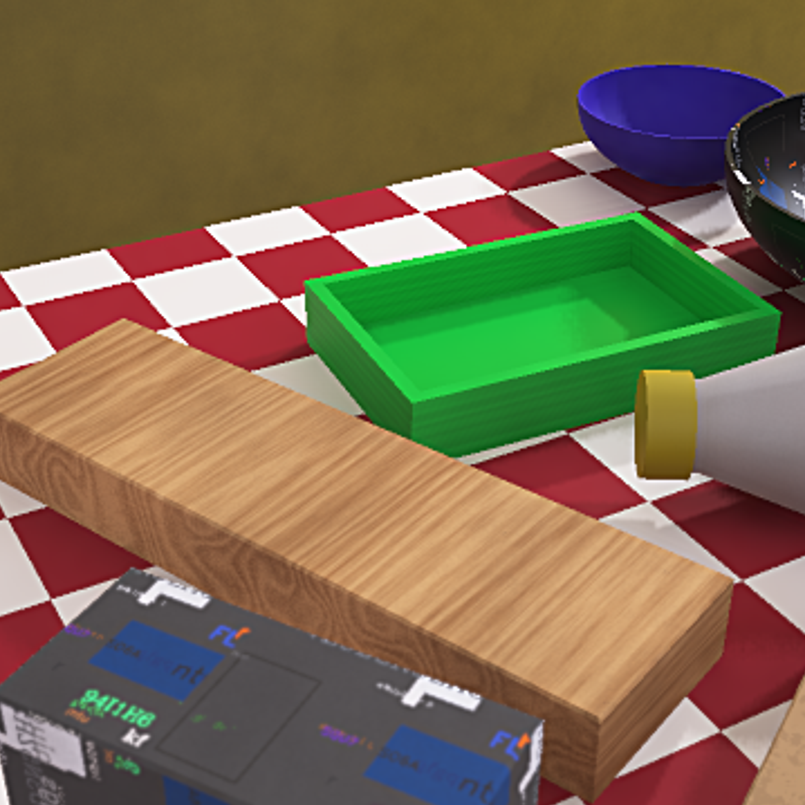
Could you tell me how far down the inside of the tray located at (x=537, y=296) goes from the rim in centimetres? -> roughly 1.8 centimeters
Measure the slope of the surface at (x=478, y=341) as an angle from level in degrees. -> roughly 0 degrees
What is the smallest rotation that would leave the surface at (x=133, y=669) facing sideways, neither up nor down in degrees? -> roughly 90 degrees
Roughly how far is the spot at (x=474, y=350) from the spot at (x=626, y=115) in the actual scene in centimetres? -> roughly 20.7 centimeters
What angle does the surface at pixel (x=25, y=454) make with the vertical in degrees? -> roughly 0 degrees
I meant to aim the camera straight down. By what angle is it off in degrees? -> roughly 58 degrees
